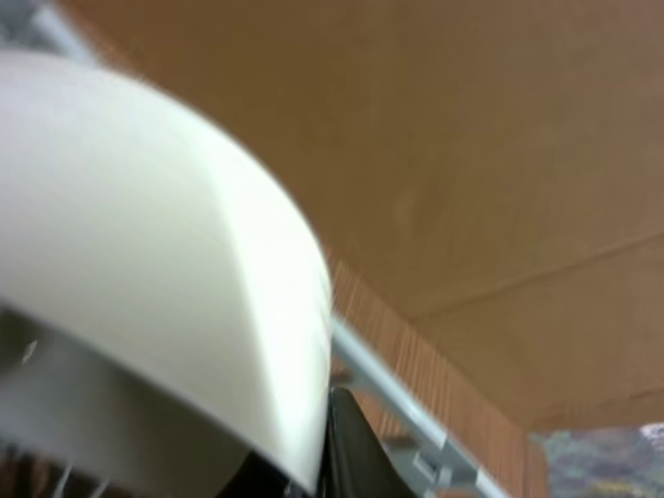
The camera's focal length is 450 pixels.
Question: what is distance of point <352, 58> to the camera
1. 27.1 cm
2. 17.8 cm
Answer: 1.

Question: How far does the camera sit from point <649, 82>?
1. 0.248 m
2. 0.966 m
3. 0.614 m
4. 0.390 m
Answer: 1.

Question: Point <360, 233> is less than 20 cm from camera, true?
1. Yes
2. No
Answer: 2.

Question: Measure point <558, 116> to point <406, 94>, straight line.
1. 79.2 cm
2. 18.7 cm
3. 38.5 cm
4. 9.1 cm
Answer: 4.

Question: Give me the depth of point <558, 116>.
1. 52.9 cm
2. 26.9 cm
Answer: 2.

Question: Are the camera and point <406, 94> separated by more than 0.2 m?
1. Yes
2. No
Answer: 1.

